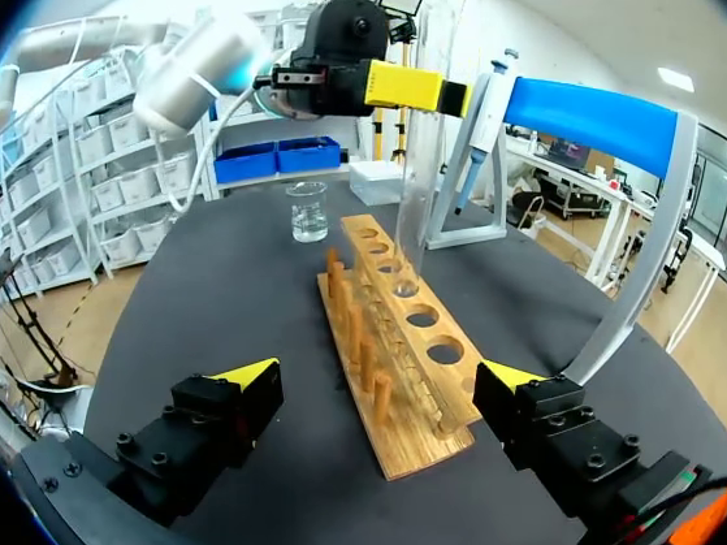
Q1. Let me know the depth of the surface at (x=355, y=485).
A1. Close to 14.8 cm.

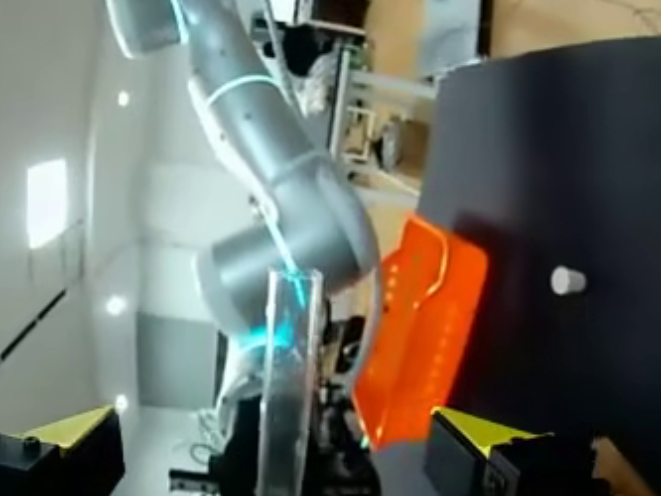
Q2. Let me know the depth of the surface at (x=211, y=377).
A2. Close to 590.0 cm.

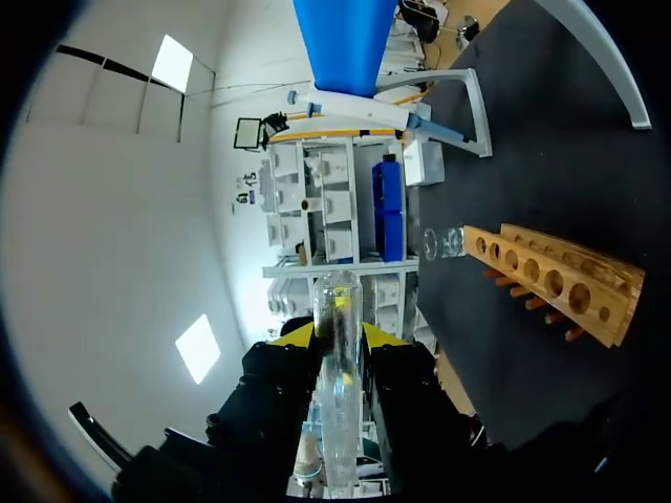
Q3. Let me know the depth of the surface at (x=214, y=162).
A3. Close to 227.4 cm.

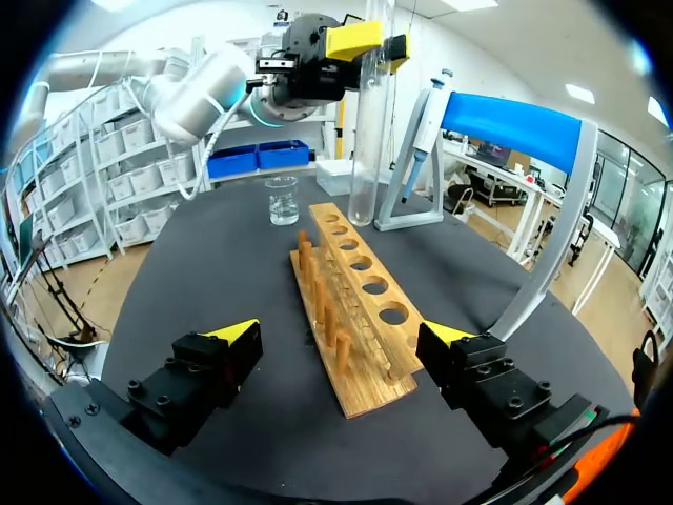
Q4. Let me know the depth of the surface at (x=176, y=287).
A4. Close to 26.5 cm.

